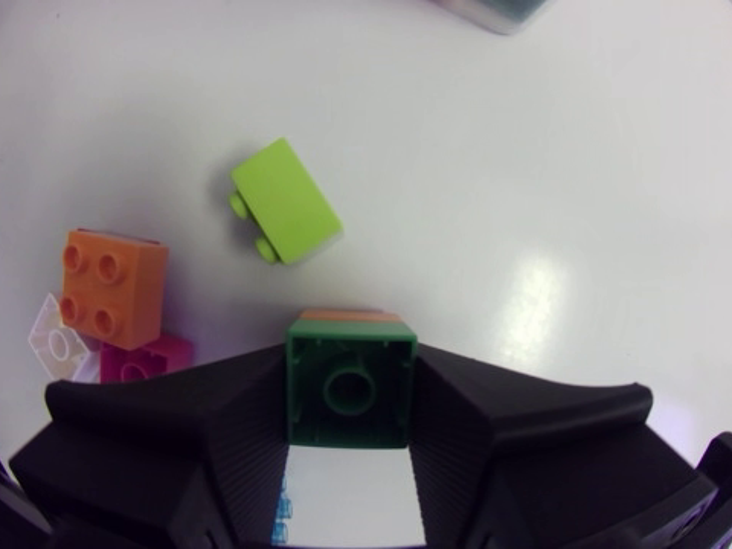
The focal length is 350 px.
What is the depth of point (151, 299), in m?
0.095
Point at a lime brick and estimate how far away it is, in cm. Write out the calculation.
Pixel: (284, 200)
Opposite edges: (255, 222), (314, 183)
Apparent size = √((314 − 255)² + (222 − 183)²) = 71 px
Real size ≈ 1.9 cm
Depth = focal length × real size / apparent size = 350 × 1.9 / 71 = 9.4 cm
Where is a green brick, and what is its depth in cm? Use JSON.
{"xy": [349, 383], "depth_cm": 9.1}
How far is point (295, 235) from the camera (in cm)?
9.1
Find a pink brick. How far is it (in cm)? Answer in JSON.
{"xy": [147, 359], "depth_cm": 10.4}
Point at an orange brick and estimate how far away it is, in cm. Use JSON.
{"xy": [113, 287], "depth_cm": 8.3}
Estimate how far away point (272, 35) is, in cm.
12.3
